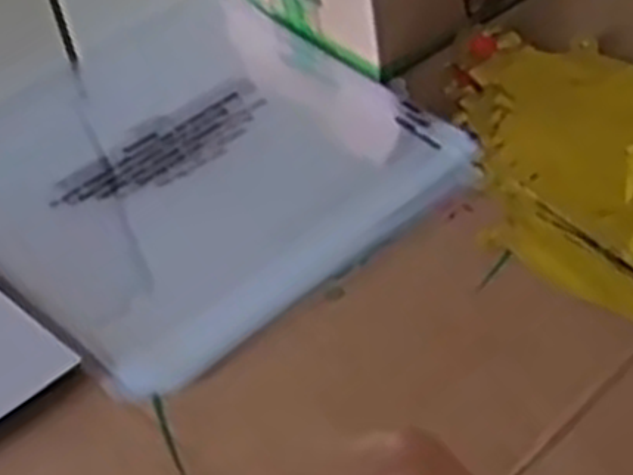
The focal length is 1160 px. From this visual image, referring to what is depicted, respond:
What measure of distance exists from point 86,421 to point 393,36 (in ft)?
0.85

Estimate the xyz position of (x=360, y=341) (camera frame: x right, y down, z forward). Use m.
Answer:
(0.020, 0.046, 0.523)

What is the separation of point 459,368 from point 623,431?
0.08 metres

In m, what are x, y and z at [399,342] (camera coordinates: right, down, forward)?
(0.037, 0.047, 0.518)

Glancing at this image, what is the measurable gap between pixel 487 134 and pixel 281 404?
0.20 meters

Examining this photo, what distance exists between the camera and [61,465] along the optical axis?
0.50 m

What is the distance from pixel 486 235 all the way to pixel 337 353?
0.340ft

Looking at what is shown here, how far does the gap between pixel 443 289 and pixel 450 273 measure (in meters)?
0.01

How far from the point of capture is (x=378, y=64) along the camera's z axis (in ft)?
2.12

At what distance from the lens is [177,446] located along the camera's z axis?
1.648 feet

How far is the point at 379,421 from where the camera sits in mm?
488

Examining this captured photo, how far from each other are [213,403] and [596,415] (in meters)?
0.16

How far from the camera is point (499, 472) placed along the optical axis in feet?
1.53

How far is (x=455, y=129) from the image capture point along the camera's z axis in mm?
613

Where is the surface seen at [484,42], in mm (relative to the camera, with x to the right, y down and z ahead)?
(95, -110, 656)

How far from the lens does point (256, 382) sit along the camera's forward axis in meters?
0.52

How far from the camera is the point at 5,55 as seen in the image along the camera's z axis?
0.68m

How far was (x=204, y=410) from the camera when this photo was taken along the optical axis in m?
0.51
